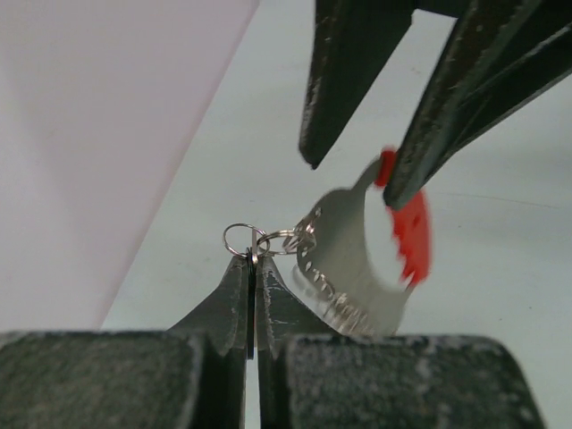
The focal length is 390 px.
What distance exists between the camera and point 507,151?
15.84 inches

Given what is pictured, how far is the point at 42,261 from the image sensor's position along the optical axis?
589 millimetres

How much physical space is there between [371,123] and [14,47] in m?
0.517

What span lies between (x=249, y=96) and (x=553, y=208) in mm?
508

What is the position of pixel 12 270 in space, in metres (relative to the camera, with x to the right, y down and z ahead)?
(-0.421, 0.086, 0.557)

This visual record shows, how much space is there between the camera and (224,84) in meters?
0.780

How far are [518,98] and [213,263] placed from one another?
0.492 meters

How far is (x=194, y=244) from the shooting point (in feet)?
2.030

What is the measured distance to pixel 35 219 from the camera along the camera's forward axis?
0.572 m

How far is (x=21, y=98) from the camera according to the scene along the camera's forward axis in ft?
1.759

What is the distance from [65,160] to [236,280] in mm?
599

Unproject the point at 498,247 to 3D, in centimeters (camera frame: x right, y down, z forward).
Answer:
(19.6, 3.0, 36.9)

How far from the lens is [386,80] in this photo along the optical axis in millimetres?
532

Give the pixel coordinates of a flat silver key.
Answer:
(337, 259)

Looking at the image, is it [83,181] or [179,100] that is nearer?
[83,181]

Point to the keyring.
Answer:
(246, 239)

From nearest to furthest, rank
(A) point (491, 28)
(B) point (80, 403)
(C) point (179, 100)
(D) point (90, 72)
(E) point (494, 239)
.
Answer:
(B) point (80, 403) < (A) point (491, 28) < (E) point (494, 239) < (D) point (90, 72) < (C) point (179, 100)

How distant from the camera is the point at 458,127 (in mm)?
125

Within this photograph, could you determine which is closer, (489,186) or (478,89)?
(478,89)
